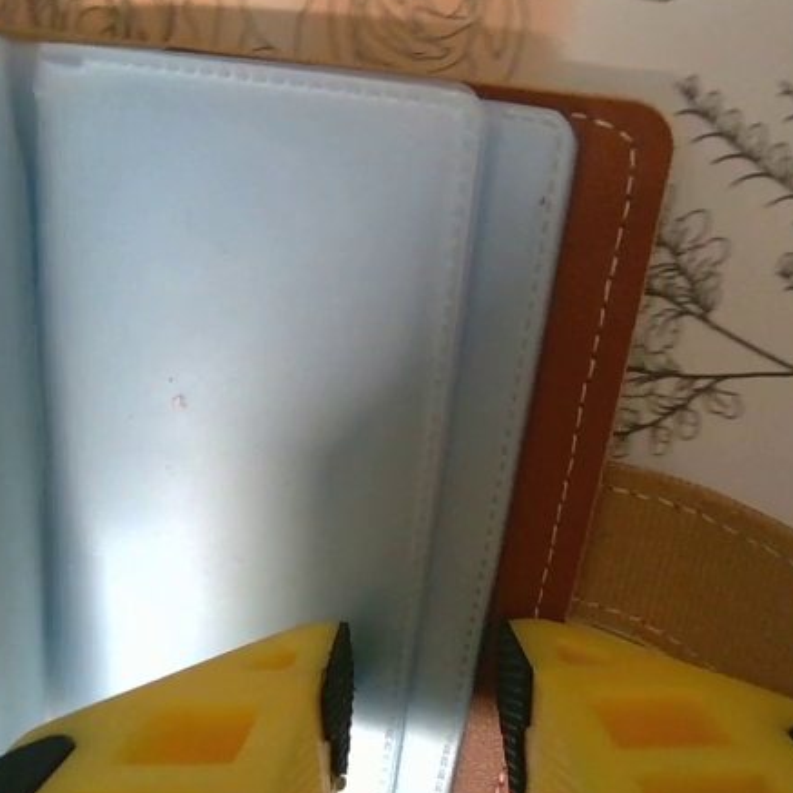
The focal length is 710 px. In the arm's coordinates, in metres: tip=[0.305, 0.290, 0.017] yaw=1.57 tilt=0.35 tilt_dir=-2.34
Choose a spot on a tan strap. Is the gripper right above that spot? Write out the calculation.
Tan strap: at (739, 583)
Going straight down, the gripper lands at: (426, 652)
Error right in the picture ≈ 0.038 m
Error up in the picture ≈ 0.012 m
Picture right, in the arm's axes = (cos(yaw), sin(yaw)) = (cos(1.57), sin(1.57)) = (0.001, 1.000)
Picture up, in the arm's axes = (-sin(yaw), cos(yaw)) = (-1.000, 0.001)
Move = error right · picture right + error up · picture up = 0.038 · (0.001, 1.000) + 0.012 · (-1.000, 0.001) = (-0.012, 0.038) m
Target = tip + move = (0.305, 0.290) + (-0.012, 0.038) = (0.293, 0.328) m
Length of the move = √((-0.012)² + 0.038²) = 0.040 m
Lined up (within 0.02 m)? 0.040 ≥ 0.02, so no
